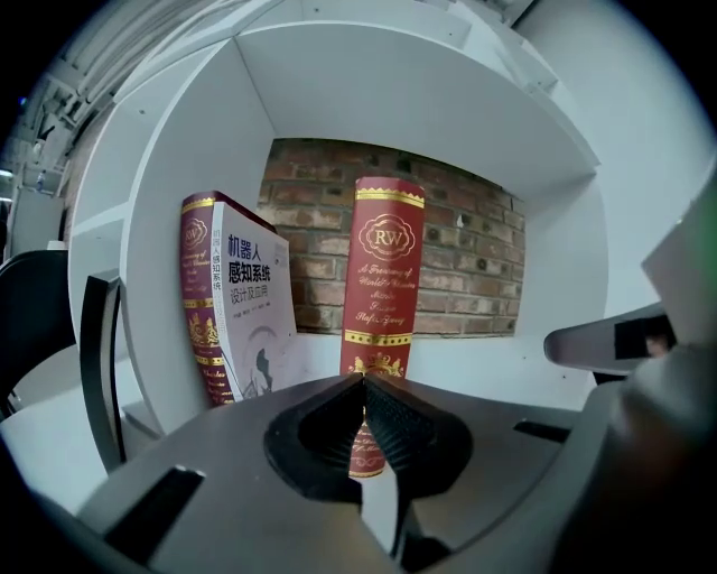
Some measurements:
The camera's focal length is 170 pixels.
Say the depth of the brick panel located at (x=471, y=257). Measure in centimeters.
About 43.1 centimeters from the camera.
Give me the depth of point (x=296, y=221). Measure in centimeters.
Around 37.8 centimeters.
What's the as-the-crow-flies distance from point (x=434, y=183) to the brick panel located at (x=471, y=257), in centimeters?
Roughly 23.3 centimeters.
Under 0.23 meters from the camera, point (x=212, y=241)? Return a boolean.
true
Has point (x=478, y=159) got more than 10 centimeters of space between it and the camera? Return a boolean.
true
